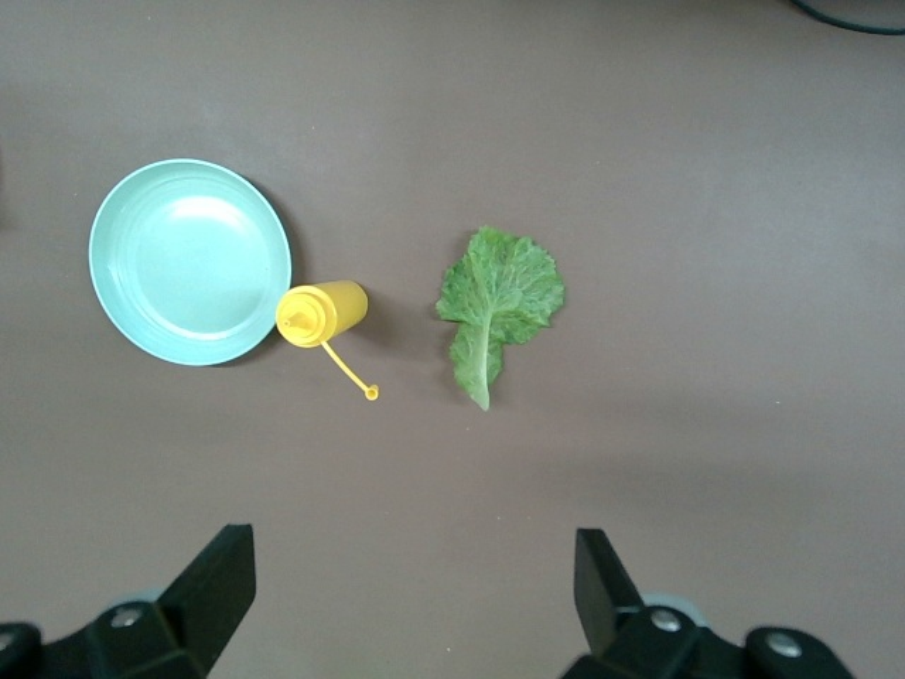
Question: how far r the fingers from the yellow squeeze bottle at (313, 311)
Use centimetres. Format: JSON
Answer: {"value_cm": 27.0}

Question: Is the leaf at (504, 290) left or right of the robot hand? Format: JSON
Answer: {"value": "right"}

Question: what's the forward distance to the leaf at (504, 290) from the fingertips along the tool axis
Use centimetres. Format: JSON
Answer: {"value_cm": 37.5}

